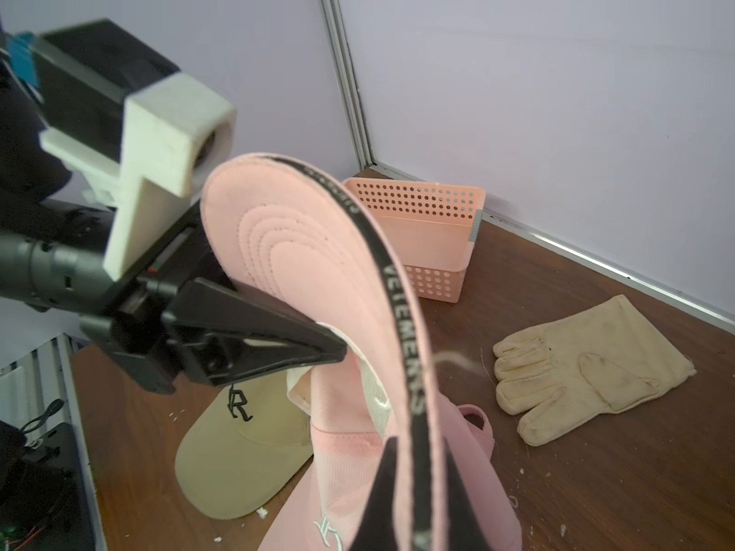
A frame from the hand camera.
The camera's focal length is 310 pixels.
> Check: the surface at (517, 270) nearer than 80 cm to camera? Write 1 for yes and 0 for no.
1
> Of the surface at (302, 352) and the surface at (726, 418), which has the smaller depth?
the surface at (302, 352)
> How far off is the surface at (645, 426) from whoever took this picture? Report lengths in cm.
32.9 cm
